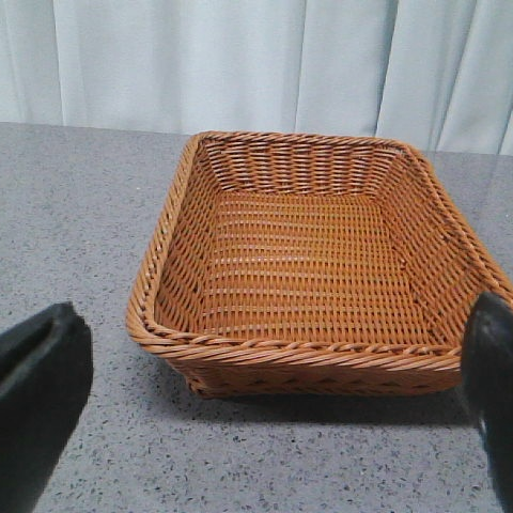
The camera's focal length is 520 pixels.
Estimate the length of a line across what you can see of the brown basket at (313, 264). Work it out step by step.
Actual size ≈ 24.1 cm
Opposite edges: (142, 264), (496, 264)
Apparent size = 496 - 142 = 354 px
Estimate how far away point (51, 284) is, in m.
0.414
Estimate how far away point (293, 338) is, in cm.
36.7
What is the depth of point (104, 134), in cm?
70.3
